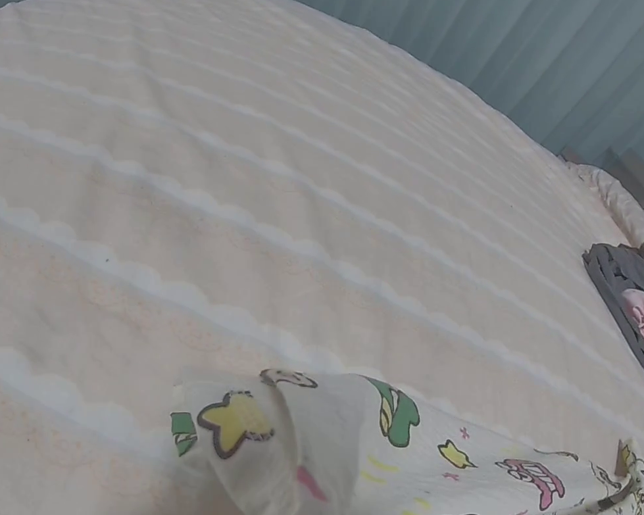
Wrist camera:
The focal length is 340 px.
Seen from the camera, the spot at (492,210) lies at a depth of 17.6 inches.
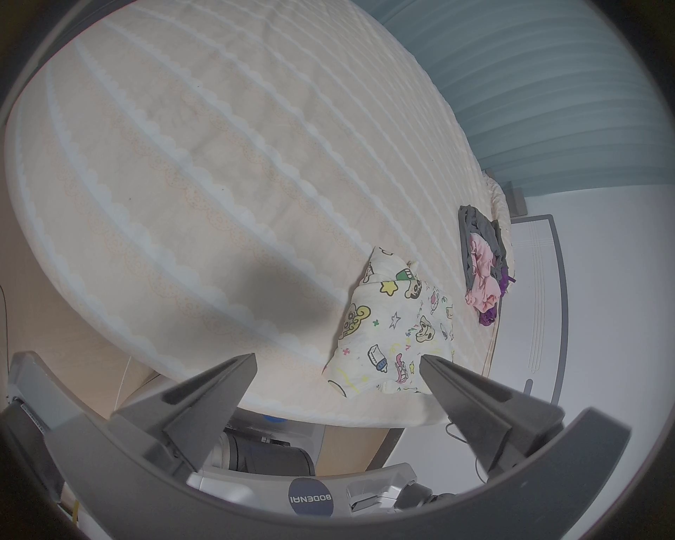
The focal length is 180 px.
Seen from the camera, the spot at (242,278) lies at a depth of 6.3 inches.
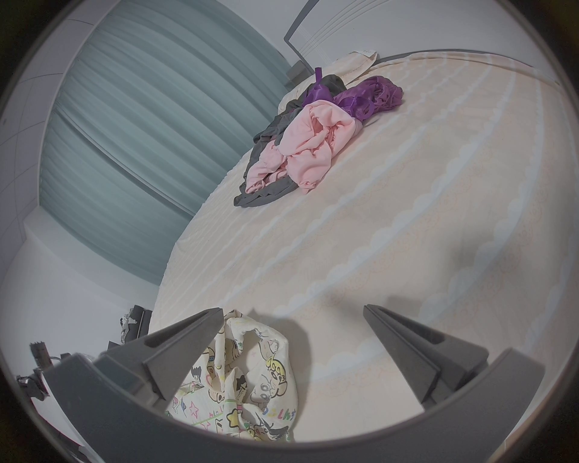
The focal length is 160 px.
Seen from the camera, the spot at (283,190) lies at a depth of 12.2 inches.
